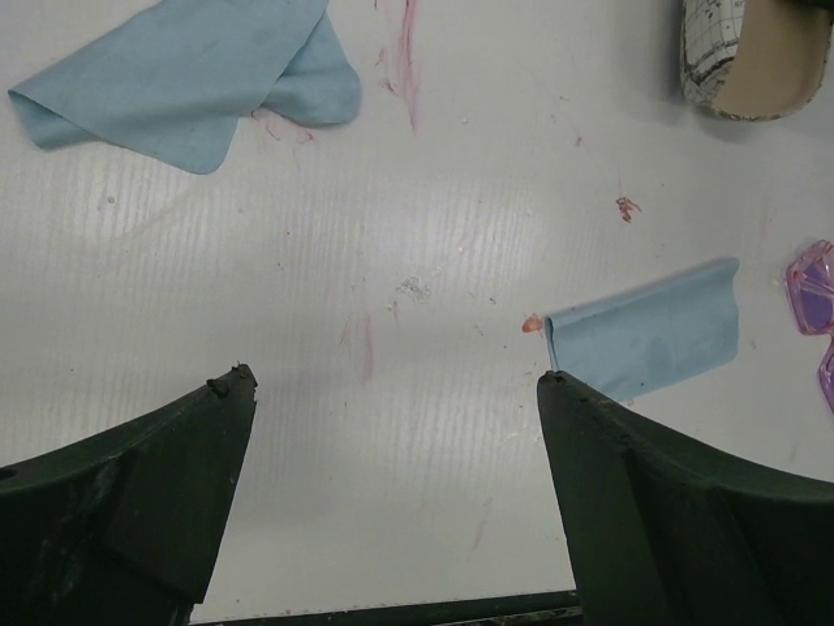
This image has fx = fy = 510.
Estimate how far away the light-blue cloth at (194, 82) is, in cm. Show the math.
Real size ≈ 13.6 cm
Edges: (35, 142), (334, 31)
Apparent size = √((334 − 35)² + (142 − 31)²) = 319 px
Distance from the camera = focal length × real size / apparent size = 510 × 13.6 / 319 = 21.7 cm
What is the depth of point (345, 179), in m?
0.248
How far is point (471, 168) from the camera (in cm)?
26.9
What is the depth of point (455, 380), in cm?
27.3
